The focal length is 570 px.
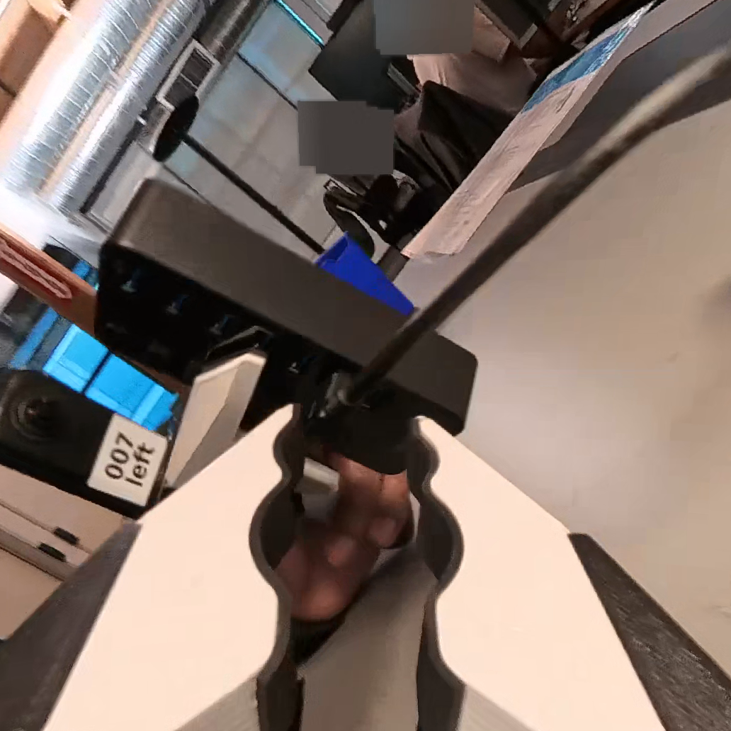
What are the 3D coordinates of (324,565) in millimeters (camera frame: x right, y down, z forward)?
(-20, 97, 256)

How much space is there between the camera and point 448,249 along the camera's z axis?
0.645 m

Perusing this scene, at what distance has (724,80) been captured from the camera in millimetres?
355

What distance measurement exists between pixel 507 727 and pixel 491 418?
255 mm

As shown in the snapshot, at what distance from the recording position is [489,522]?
0.311 ft

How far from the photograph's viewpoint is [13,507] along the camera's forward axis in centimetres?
320.1

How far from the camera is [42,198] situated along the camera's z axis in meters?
5.034

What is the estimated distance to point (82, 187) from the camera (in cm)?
535.5

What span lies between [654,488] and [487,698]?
142 mm

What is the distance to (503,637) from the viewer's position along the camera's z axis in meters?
0.072

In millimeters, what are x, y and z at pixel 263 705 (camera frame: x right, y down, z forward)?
(-13, 43, 64)

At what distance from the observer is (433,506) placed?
0.100 m

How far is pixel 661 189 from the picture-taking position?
0.325 metres

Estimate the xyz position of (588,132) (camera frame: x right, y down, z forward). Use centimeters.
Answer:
(18.0, -17.8, 50.7)
